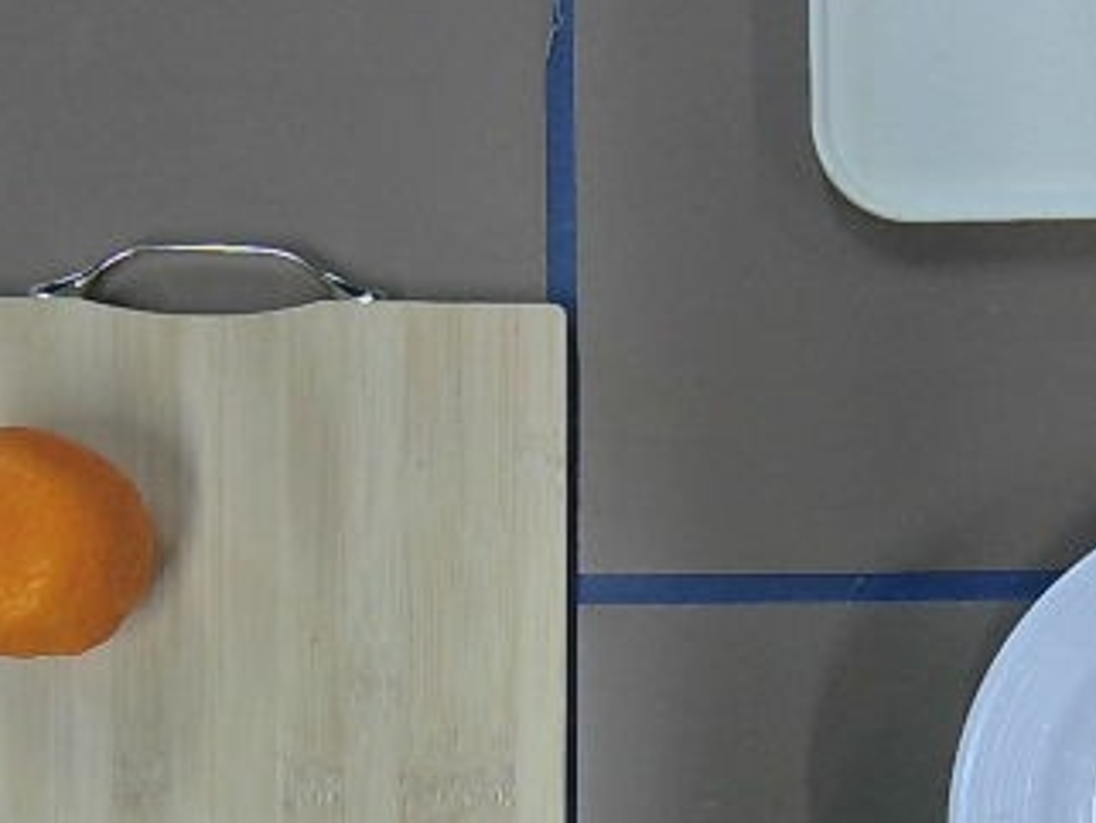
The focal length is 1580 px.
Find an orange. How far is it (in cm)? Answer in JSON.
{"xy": [22, 537], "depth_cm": 45.9}
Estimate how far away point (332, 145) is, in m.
0.531
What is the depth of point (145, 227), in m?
0.532
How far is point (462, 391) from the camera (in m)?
0.525
